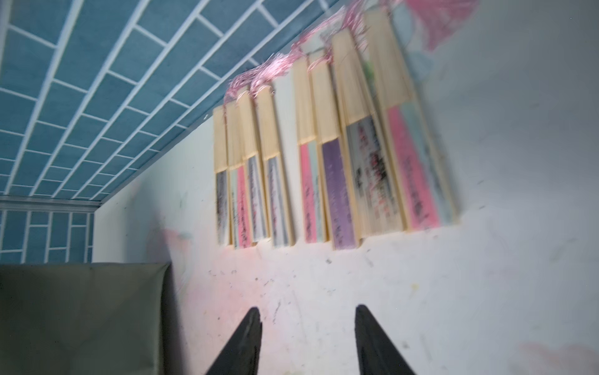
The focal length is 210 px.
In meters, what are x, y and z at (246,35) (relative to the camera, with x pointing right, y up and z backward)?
(-0.071, 0.190, -0.273)

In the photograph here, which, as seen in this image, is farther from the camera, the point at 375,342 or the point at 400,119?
the point at 400,119

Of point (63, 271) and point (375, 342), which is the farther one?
point (63, 271)

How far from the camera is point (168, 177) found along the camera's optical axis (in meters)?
0.447

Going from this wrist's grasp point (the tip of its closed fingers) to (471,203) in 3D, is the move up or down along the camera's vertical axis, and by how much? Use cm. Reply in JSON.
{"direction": "up", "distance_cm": 4.4}

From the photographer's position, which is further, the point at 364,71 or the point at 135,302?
the point at 135,302

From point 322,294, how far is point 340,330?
33mm

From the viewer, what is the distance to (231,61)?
30.6 cm

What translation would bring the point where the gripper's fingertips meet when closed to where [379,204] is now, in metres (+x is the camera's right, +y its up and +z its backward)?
(0.070, 0.041, -0.096)

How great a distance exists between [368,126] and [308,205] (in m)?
0.097

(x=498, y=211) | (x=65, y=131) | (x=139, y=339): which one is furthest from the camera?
(x=65, y=131)

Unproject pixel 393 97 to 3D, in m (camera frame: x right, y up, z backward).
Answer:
(0.085, 0.082, -0.194)

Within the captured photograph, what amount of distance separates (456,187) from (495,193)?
2.3 centimetres

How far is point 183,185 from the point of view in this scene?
0.406 metres

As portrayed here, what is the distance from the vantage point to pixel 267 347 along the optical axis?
0.248 meters

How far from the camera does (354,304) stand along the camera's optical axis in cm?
19.8

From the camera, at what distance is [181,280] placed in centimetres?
36.6

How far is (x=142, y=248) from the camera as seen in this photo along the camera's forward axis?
18.59 inches

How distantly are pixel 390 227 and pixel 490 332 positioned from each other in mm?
90

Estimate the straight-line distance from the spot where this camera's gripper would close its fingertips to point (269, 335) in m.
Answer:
0.190

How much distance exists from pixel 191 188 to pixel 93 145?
0.867 feet

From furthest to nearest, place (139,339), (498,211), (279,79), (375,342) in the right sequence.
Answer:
(139,339), (279,79), (498,211), (375,342)

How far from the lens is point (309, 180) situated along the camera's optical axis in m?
0.236

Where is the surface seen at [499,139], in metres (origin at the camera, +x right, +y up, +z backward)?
(0.145, 0.037, -0.154)

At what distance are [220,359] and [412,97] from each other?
214 millimetres

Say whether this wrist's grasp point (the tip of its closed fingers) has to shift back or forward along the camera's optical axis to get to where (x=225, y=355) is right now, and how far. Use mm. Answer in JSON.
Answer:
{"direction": "back", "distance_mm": 30}

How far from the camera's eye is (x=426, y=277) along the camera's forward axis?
0.169 metres
